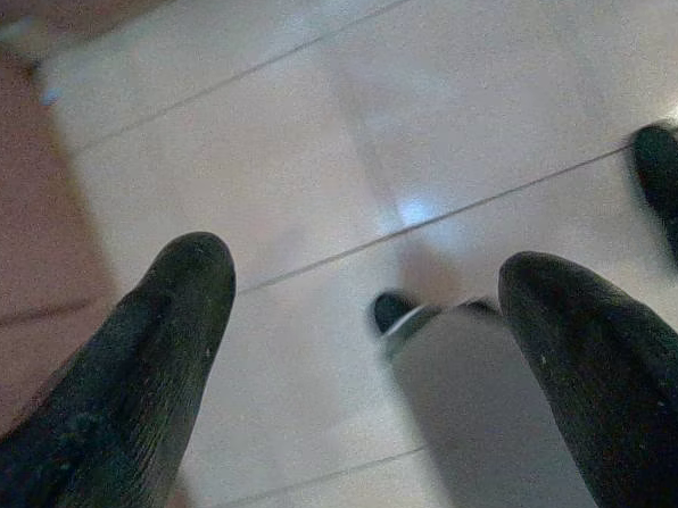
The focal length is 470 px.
Judging by depth only, is the spot at pixel (x=432, y=15) nearer to the viewer than the spot at pixel (x=602, y=466)? Write 1 for yes and 0 for no.
Answer: 0
Range to the spot at pixel (x=586, y=321) (m)?
Answer: about 0.073 metres
Work out how far the spot at pixel (x=586, y=321) is from the spot at pixel (x=596, y=93). (Unit: m)
Answer: about 0.634 metres
